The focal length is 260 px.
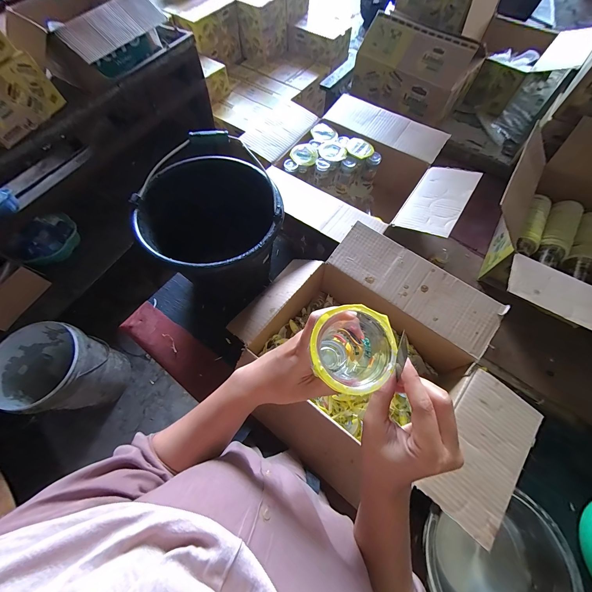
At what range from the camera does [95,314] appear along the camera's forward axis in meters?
1.206

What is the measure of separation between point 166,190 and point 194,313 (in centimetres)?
27.9

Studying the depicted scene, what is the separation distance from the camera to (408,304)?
0.507 meters

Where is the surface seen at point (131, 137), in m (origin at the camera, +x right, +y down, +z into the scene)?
(-0.677, -0.650, 1.083)

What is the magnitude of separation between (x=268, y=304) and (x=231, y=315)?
149 millimetres

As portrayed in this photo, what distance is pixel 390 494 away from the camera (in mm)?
231

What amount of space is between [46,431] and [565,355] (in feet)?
5.942

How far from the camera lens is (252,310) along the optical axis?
0.560 m

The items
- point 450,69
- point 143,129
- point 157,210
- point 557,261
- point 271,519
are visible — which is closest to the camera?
point 271,519

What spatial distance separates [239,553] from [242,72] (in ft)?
7.134

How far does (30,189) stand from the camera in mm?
1507

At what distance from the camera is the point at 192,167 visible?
1.779 feet

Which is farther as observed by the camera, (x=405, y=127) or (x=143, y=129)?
(x=143, y=129)

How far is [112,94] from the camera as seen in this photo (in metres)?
0.956

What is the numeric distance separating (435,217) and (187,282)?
614mm

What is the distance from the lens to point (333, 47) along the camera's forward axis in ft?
5.491

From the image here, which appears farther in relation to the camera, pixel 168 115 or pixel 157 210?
pixel 168 115

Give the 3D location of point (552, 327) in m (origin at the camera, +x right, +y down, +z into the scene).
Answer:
(0.580, 0.070, 0.596)

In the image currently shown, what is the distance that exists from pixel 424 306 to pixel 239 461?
407mm

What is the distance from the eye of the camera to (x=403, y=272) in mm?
525

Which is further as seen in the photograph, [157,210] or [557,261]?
[557,261]

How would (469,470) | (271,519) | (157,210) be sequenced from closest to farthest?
(271,519), (469,470), (157,210)

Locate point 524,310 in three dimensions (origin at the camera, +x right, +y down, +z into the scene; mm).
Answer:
(529, 33, 610)
